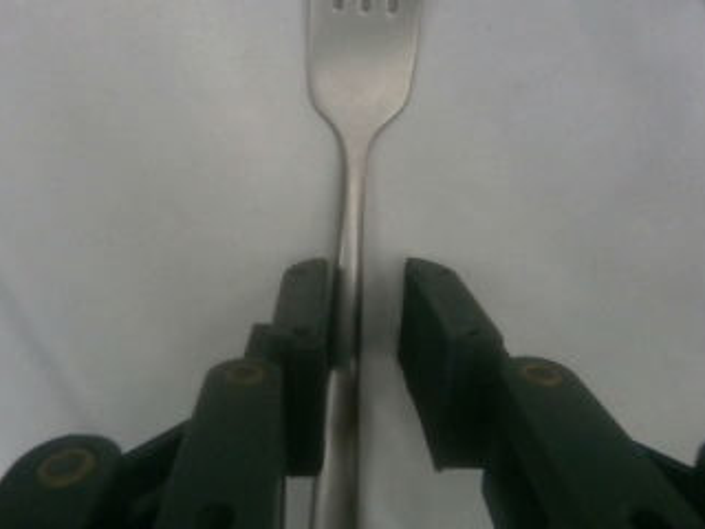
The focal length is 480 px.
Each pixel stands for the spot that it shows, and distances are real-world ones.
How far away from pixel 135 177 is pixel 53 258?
27 millimetres

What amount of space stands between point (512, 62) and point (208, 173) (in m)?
0.072

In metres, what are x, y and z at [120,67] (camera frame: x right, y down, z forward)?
(-0.052, -0.044, 0.103)

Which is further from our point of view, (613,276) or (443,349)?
(613,276)

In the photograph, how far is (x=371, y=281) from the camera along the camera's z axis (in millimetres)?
110

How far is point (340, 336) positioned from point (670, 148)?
0.086 m

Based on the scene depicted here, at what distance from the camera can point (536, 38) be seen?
109 millimetres

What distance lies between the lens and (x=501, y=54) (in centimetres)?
10.8

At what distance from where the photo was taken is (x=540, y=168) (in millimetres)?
111

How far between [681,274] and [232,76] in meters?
0.112

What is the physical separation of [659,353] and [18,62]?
6.34 inches

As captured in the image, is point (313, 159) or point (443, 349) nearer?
point (443, 349)

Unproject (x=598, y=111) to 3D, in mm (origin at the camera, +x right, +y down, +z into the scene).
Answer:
(55, -34, 111)

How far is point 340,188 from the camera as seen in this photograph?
109mm

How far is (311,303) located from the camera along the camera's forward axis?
0.257ft

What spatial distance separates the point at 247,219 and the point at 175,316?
0.028m

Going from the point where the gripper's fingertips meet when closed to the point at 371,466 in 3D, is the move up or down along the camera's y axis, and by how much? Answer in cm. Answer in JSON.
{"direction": "down", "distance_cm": 4.1}

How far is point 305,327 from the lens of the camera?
0.072 meters

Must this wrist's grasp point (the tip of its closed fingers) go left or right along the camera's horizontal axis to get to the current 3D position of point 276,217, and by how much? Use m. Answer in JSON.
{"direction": "left", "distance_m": 0.019}

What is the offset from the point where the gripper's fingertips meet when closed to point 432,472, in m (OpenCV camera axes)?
(0.017, 0.043, 0.002)

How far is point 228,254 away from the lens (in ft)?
0.354

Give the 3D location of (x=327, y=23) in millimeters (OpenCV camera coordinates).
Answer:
(-6, -53, 105)

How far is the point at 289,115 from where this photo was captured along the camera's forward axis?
0.107 meters

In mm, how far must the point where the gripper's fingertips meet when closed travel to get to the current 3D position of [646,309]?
66
